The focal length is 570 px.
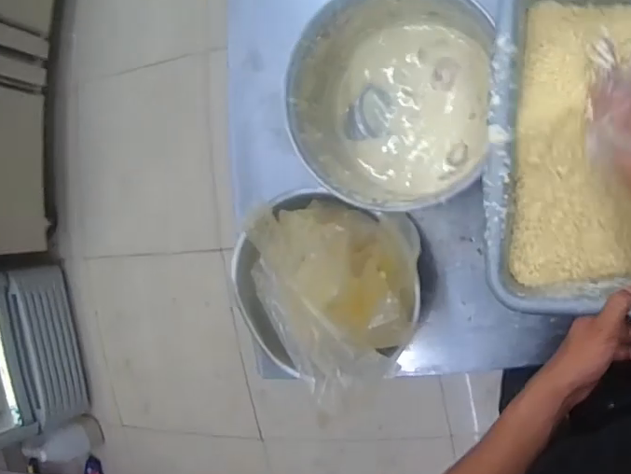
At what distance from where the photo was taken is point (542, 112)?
50.2cm

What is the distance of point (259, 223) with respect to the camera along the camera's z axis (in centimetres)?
61.9

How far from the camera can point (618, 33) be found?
0.49 meters

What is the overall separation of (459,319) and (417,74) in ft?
0.96

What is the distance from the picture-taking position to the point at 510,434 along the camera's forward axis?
1.520ft

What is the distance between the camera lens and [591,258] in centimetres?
53.2

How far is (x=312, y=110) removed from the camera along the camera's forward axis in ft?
2.08

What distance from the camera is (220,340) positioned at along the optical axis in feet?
5.86

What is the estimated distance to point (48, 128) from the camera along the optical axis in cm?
197.5

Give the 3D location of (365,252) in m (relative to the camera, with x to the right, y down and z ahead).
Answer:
(0.056, 0.017, 0.637)

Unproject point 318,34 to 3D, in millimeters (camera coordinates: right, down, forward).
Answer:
(-4, -206, 574)

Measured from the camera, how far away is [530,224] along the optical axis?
52.2cm

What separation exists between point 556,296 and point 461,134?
0.23m

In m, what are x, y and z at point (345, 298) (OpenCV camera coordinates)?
(0.032, 0.068, 0.641)
